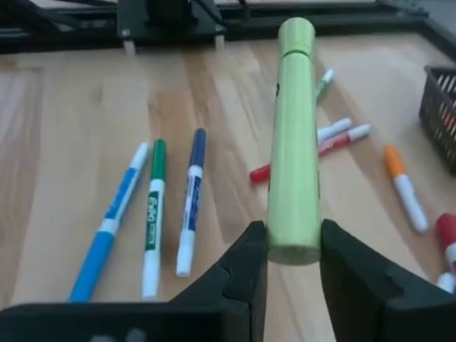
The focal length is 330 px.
<question>If a sensor reports each object's distance from the lens in meters, which reading would be lower, the blue marker seen at (196, 163) or the thick light-green marker seen at (294, 198)? Return JSON.</question>
<answer>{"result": "the thick light-green marker"}</answer>
<question>Moving the thick light-green marker seen at (294, 198) and the blue marker seen at (196, 163) only sideways so that one eclipses the other as seen from the camera, which does the eclipsing, the blue marker seen at (196, 163) or the thick light-green marker seen at (294, 198)? Return JSON.</question>
<answer>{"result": "the thick light-green marker"}</answer>
<question>To push the thick light-green marker seen at (294, 198) toward the blue marker seen at (196, 163), which side of the thick light-green marker seen at (294, 198) does my hand go on, left or right, from the camera's view? Return JSON.</question>
<answer>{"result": "right"}</answer>
<question>Is the list [the blue marker seen at (196, 163), the thick light-green marker seen at (294, 198)] already sorted by image x from smallest to largest, with x growing rightward? Return JSON.</question>
<answer>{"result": "yes"}</answer>
